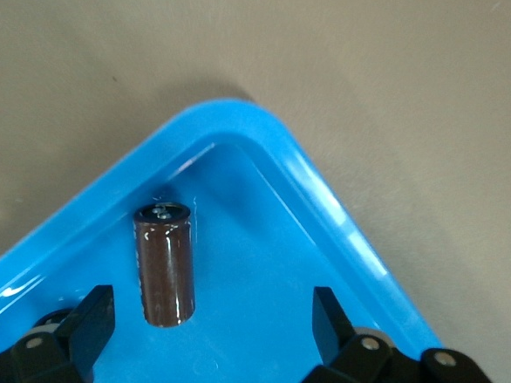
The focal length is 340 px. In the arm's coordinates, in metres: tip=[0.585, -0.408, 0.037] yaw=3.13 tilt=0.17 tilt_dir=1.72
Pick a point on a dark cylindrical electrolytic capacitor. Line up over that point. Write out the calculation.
Dark cylindrical electrolytic capacitor: at (163, 226)
Where the gripper would land: (215, 265)
Offset right in the picture ≈ -0.021 m
Offset up in the picture ≈ 0.044 m
Picture right, in the arm's axes = (cos(yaw), sin(yaw)) = (cos(3.13), sin(3.13)) = (-1.000, 0.012)
Picture up, in the arm's axes = (-sin(yaw), cos(yaw)) = (-0.012, -1.000)
Move = offset right × picture right + offset up × picture up = -0.021 × (-1.000, 0.012) + 0.044 × (-0.012, -1.000) = (0.020, -0.044) m
Goal = tip + move = (0.585, -0.408) + (0.020, -0.044) = (0.605, -0.452) m
Length of the move = √(0.020² + (-0.044)²) = 0.048 m
Lined up already (within 0.02 m)? 0.048 ≥ 0.02, so no
